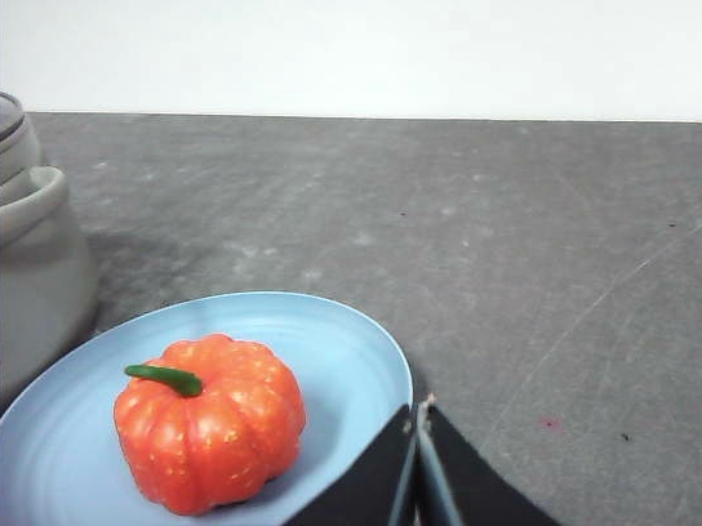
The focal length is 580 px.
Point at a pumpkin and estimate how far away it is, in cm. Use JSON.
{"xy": [207, 423], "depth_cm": 23.5}
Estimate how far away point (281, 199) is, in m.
0.55
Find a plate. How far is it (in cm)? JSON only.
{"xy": [345, 355], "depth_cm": 34.1}
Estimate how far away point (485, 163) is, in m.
0.61
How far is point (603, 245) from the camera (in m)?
0.45
